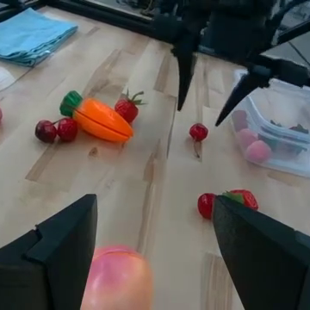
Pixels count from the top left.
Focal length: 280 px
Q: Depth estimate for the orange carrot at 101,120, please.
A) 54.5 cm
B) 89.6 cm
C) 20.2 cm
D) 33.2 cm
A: D
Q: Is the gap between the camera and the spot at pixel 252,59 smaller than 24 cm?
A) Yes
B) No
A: B
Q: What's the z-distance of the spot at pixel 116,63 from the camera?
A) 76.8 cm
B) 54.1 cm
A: B
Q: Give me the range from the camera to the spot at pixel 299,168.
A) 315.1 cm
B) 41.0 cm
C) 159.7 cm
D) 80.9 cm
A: B
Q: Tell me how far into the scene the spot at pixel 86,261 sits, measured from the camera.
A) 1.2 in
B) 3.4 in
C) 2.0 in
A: B
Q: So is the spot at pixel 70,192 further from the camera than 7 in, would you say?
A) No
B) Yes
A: B
